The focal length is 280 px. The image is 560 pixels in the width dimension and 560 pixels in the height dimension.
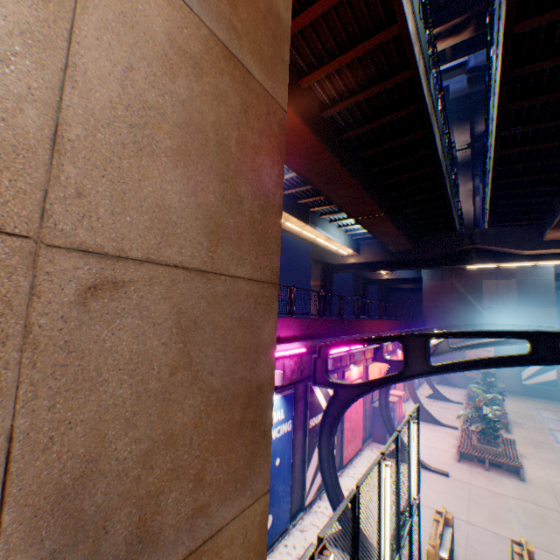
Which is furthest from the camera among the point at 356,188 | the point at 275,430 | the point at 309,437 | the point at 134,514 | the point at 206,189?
the point at 356,188

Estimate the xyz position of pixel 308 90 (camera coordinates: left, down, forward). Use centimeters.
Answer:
(-103, -688, 1017)

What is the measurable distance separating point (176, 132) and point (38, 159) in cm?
68

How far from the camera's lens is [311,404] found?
10.9 meters

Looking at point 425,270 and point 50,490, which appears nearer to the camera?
point 50,490

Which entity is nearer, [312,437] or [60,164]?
[60,164]

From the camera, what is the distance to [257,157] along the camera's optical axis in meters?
2.07

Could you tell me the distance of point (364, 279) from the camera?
148ft

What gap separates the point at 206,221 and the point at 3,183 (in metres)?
0.87

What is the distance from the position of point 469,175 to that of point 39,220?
4792 cm

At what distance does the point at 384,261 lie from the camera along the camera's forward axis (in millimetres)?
28828

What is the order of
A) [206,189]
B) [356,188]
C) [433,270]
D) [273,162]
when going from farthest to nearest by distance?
[433,270] → [356,188] → [273,162] → [206,189]

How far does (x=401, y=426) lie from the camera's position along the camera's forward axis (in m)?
6.31

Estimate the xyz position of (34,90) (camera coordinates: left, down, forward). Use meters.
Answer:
(0.89, -0.69, 1.02)

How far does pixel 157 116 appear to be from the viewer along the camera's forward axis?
1.42 m

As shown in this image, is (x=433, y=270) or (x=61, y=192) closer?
(x=61, y=192)

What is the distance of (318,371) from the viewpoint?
996cm

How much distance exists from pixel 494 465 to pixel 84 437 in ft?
64.8

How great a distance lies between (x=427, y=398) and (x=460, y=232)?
15.5 m

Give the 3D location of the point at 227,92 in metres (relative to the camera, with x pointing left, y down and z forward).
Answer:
(0.35, -1.22, 1.83)

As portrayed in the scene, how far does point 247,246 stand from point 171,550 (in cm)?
171

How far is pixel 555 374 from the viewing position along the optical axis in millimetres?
27219

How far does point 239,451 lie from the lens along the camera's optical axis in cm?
182
